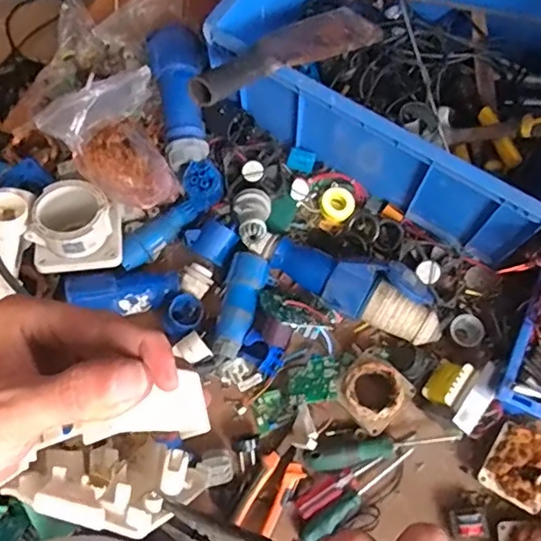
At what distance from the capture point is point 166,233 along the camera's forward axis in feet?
2.506

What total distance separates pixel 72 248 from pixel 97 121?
15.7 centimetres

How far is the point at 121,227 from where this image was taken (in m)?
0.766

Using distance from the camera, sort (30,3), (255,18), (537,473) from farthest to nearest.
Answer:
(30,3)
(255,18)
(537,473)

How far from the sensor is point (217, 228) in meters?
0.765

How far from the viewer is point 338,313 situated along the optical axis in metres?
0.706

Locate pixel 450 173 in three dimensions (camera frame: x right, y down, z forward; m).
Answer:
(0.210, -0.113, 0.650)

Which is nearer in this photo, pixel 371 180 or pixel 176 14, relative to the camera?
pixel 371 180

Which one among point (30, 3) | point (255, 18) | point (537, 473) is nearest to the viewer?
point (537, 473)

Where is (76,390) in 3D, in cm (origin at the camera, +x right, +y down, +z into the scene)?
(-7.0, 4.3, 20.1)

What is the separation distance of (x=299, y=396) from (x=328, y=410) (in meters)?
0.072

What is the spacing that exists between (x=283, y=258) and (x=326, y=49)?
27.8 cm

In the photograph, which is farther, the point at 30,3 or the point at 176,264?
the point at 30,3

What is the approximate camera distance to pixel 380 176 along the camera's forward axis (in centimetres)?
78.9

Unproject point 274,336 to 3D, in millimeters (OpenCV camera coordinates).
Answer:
(5, 83, 699)

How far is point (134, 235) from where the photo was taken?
0.759 m

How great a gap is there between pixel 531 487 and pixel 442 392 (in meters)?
0.143

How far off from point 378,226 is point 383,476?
0.329 m

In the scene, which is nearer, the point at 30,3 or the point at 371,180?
the point at 371,180

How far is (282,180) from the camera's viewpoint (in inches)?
31.15

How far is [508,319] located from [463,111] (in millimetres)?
297

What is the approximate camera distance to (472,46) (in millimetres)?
821

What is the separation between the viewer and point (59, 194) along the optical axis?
70.5 centimetres
